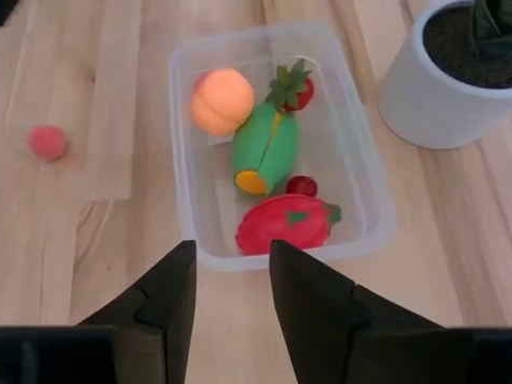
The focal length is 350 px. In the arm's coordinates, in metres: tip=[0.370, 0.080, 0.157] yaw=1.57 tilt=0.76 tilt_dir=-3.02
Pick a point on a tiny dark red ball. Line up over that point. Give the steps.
Tiny dark red ball: at (301, 186)
Where the gripper would land: (246, 304)
Error right in the picture ≈ 0.045 m
Error up in the picture ≈ 0.084 m
Picture right, in the arm's axes = (cos(yaw), sin(yaw)) = (cos(1.57), sin(1.57)) = (0.001, 1.000)
Picture up, in the arm's axes = (-sin(yaw), cos(yaw)) = (-1.000, 0.001)
Move = error right × picture right + error up × picture up = 0.045 × (0.001, 1.000) + 0.084 × (-1.000, 0.001) = (-0.084, 0.045) m
Goal = tip + move = (0.370, 0.080) + (-0.084, 0.045) = (0.286, 0.125) m
Length of the move = √((-0.084)² + 0.045²) = 0.095 m
Lined up already (within 0.02 m)? 0.095 ≥ 0.02, so no
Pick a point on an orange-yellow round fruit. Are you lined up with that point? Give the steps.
Orange-yellow round fruit: at (221, 101)
Where the gripper would land: (246, 304)
Error right in the picture ≈ -0.013 m
Error up in the picture ≈ 0.134 m
Picture right, in the arm's axes = (cos(yaw), sin(yaw)) = (cos(1.57), sin(1.57)) = (0.001, 1.000)
Picture up, in the arm's axes = (-sin(yaw), cos(yaw)) = (-1.000, 0.001)
Move = error right × picture right + error up × picture up = -0.013 × (0.001, 1.000) + 0.134 × (-1.000, 0.001) = (-0.134, -0.013) m
Goal = tip + move = (0.370, 0.080) + (-0.134, -0.013) = (0.236, 0.067) m
Length of the move = √((-0.134)² + (-0.013)²) = 0.135 m
Lined up (within 0.02 m)? 0.135 ≥ 0.02, so no
